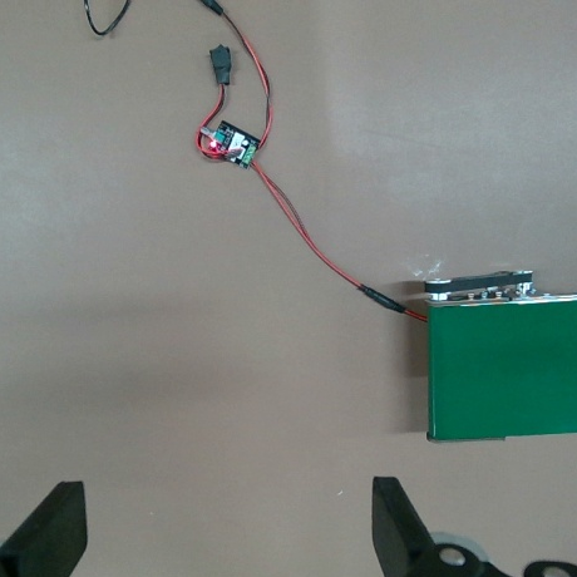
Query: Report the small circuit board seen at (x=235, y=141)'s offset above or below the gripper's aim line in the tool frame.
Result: You'd move 21.2 centimeters up.
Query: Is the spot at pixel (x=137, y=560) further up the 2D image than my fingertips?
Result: No.
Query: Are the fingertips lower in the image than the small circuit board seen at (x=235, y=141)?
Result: Yes.
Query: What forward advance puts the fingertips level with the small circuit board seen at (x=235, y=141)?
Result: Something like 39.4 centimeters.
